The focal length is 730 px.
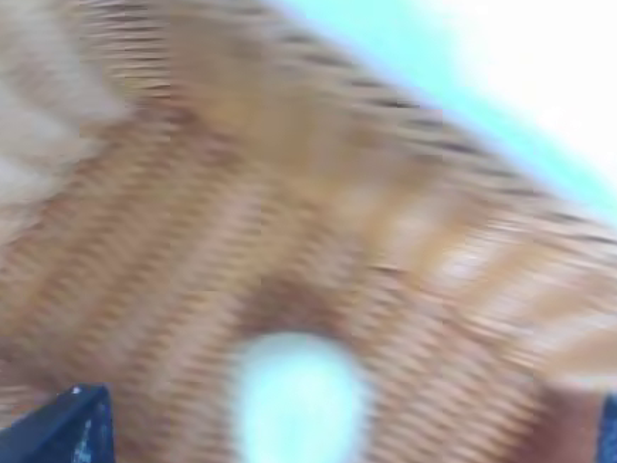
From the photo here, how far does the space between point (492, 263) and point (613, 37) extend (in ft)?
0.33

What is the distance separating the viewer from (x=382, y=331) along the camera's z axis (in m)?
0.25

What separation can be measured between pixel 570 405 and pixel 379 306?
74 millimetres

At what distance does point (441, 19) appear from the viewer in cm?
26.7

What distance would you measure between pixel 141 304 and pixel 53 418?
157mm

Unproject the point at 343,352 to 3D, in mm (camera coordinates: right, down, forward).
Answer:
(12, 43, 254)

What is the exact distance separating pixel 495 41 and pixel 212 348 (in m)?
0.15

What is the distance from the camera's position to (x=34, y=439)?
98 mm

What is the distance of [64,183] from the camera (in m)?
0.27

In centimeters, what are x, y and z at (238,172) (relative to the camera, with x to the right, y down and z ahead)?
(-2.5, -2.1, 26.2)

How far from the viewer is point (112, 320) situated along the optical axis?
26.0 cm

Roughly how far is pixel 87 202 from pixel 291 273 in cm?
7.7

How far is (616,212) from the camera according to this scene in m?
0.26

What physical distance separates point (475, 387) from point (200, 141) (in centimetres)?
13.0

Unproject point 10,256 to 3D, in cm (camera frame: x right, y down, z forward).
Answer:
(-10.4, 0.9, 26.5)

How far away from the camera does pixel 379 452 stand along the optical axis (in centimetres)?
24.9

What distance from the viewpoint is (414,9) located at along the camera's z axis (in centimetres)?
26.8

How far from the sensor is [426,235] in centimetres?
23.9
